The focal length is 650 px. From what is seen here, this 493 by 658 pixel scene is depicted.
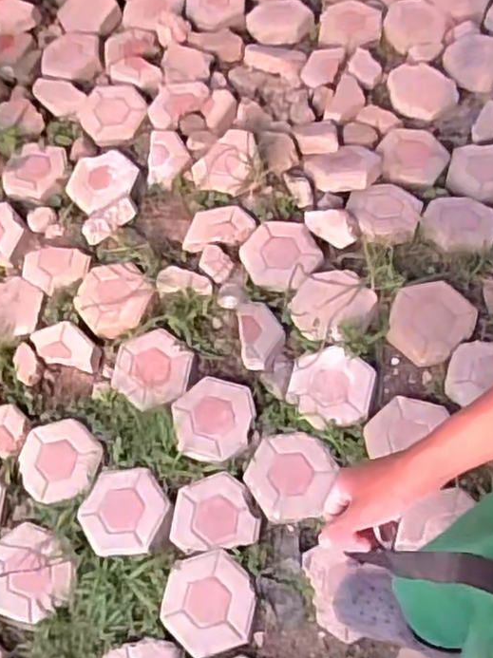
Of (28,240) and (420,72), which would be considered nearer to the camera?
(28,240)

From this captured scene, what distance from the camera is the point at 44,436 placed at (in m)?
1.580

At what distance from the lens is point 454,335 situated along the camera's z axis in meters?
1.605

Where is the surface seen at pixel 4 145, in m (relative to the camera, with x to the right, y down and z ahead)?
(-0.721, -0.545, 1.950)

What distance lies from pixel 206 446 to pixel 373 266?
2.022 feet

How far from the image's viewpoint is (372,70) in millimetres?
2087

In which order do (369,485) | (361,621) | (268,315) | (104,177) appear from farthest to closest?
(104,177) → (268,315) → (361,621) → (369,485)

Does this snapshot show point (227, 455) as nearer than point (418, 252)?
Yes

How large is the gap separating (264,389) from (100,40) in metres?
1.301

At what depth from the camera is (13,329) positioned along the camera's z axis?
171.4 cm

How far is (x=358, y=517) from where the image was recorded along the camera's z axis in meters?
0.597

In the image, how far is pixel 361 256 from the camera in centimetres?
174.7

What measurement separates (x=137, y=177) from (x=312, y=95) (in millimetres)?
593

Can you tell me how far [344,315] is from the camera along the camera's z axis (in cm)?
162.8

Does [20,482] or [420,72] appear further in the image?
[420,72]

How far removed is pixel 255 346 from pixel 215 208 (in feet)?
1.427

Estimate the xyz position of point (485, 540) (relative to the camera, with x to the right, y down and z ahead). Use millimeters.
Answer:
(196, 174, 533)

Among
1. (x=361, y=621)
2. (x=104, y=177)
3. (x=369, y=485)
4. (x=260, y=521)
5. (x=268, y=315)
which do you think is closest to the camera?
(x=369, y=485)

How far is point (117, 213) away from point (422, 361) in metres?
0.871

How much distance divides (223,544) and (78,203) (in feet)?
3.436

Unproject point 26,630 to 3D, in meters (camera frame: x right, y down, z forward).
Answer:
(-0.477, 0.654, 1.385)

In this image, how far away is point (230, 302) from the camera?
67.49 inches

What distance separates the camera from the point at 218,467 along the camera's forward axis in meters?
1.521
